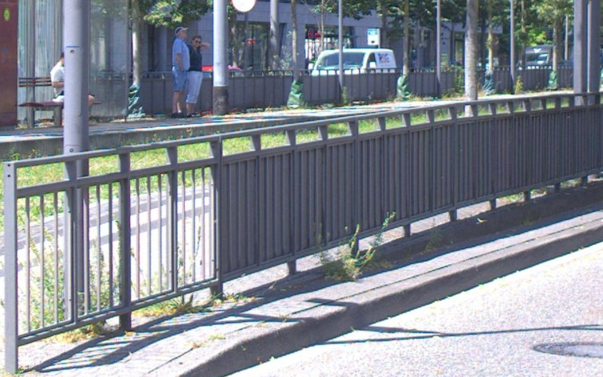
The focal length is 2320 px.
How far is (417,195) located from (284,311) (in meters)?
3.15

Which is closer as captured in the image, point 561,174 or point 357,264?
point 357,264

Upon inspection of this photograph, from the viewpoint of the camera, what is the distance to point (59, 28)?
39603 mm

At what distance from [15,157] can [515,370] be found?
776 inches

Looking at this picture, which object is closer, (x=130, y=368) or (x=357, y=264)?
(x=130, y=368)

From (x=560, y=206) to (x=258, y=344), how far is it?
350 inches

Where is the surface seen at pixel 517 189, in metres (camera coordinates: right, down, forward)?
(1.83, 0.01, 19.75)

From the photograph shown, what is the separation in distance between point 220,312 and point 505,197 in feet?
19.1

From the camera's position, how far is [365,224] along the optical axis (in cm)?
1566

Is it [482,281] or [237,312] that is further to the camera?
[482,281]

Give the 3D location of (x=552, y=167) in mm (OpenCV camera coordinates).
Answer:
(2246, -189, 20898)

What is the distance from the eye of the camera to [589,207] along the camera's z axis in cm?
2188

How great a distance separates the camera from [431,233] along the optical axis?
16821 millimetres

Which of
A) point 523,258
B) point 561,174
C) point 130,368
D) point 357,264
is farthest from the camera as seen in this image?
point 561,174

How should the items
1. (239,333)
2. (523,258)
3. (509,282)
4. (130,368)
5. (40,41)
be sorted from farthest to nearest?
(40,41) > (523,258) > (509,282) > (239,333) > (130,368)

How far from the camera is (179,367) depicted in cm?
1171

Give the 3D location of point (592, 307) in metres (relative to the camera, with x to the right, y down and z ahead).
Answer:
(1.97, 0.80, 15.85)

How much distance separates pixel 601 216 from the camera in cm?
2224

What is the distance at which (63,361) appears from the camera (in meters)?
11.9

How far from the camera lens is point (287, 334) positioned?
12558 mm

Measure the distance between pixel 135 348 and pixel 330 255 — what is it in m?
3.21

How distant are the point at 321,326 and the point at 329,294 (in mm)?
1468

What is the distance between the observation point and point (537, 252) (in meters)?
18.7
